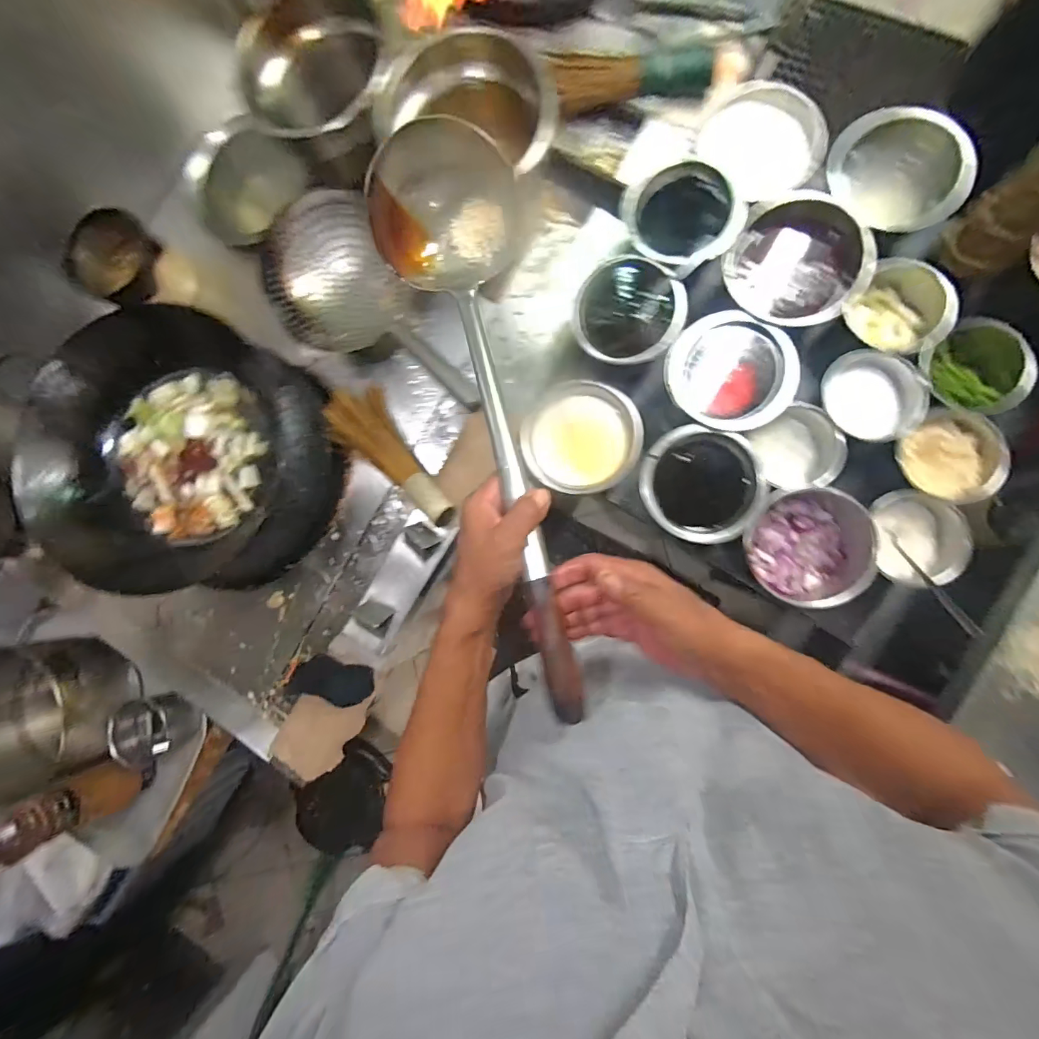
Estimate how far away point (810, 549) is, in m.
0.571
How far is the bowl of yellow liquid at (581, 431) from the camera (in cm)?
70.7
